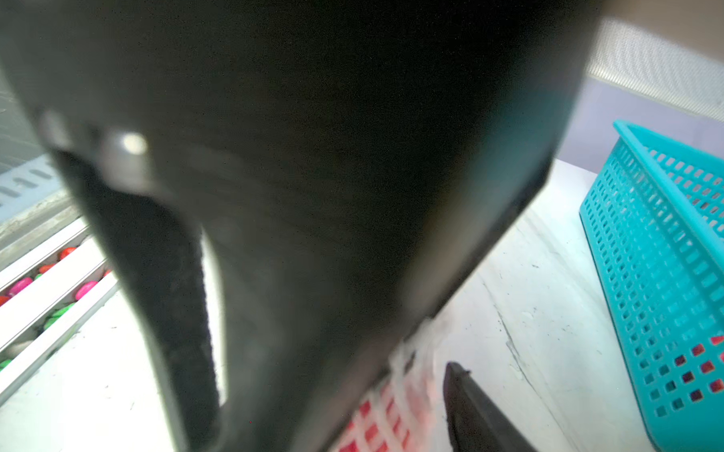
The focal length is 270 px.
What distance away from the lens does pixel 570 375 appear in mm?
210

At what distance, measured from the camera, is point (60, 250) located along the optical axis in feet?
0.557

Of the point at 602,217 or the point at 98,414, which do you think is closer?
the point at 98,414

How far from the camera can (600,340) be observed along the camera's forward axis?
24.1 cm

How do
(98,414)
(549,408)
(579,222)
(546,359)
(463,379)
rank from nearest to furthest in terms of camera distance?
(463,379) → (98,414) → (549,408) → (546,359) → (579,222)

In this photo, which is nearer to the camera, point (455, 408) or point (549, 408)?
point (455, 408)

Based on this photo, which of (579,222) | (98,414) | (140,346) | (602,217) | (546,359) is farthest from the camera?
(579,222)

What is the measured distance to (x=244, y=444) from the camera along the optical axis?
0.048 metres

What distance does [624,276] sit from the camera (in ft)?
0.838

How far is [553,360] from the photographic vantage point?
0.704 ft

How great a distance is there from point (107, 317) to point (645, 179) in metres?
0.436

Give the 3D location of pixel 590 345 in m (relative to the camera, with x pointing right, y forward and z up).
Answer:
(0.191, 0.234, -0.094)

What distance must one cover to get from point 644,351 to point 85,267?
39.6 cm

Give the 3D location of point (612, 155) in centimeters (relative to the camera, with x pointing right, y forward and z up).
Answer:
(30.0, 33.1, 7.9)

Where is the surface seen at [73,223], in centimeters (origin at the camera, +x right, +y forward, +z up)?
(-20.1, 18.1, 0.1)

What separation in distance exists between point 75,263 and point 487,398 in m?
0.236

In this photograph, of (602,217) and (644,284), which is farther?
(602,217)

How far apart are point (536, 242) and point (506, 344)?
0.143 meters

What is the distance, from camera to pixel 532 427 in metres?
0.178

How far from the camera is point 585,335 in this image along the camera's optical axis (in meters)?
0.240

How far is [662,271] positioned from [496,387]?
0.159 m

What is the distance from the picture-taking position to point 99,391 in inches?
5.14

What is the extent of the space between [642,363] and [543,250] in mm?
117
